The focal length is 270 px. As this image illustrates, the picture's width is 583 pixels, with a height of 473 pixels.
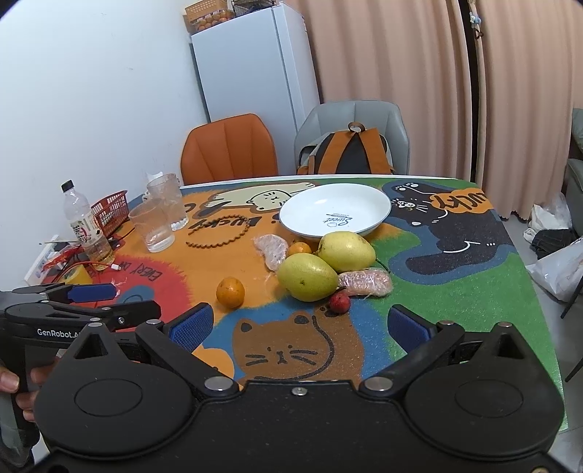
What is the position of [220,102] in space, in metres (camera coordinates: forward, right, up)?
(1.268, -0.418, 0.732)

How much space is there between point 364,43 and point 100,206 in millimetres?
1607

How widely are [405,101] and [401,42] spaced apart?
384mm

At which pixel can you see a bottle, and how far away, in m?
[86,226], 0.467 m

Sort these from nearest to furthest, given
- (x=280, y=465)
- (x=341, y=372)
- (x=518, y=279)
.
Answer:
(x=280, y=465) → (x=341, y=372) → (x=518, y=279)

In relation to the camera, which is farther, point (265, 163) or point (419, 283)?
point (265, 163)

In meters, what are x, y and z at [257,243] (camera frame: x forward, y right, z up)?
(0.485, -0.076, -0.007)

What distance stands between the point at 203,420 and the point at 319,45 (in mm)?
1800

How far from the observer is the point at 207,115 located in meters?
1.363

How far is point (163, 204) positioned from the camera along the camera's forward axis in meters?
0.541

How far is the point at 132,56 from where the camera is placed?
0.806m

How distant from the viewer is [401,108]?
1.441 metres

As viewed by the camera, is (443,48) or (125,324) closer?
(125,324)

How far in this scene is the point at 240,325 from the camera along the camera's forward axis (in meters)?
0.343

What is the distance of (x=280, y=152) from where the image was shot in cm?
134.8

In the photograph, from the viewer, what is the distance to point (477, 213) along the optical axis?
0.462m

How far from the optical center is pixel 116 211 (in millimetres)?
758

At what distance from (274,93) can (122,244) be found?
3.253 feet
